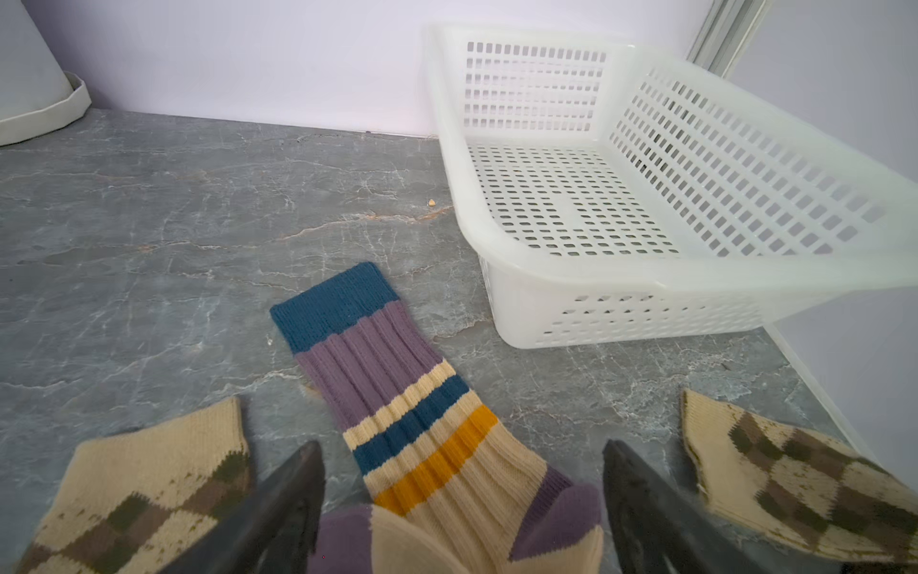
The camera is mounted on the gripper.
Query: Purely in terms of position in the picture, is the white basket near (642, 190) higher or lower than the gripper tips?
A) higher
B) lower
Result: A
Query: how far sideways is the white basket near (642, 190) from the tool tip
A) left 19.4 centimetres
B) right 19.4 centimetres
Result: B
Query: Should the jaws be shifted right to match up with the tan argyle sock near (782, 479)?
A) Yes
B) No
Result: A
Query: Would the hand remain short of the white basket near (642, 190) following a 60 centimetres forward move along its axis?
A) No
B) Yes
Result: A
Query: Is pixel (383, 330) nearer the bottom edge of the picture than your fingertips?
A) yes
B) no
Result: B
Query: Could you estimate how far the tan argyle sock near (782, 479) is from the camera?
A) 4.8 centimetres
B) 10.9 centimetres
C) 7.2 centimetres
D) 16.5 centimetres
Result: D
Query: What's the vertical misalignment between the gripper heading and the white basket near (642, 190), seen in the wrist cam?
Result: Up 1.2 centimetres.
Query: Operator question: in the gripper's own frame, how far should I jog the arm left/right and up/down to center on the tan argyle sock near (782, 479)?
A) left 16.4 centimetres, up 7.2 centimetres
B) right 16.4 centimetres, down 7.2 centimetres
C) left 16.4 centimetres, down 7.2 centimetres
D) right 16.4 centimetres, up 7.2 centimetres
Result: B
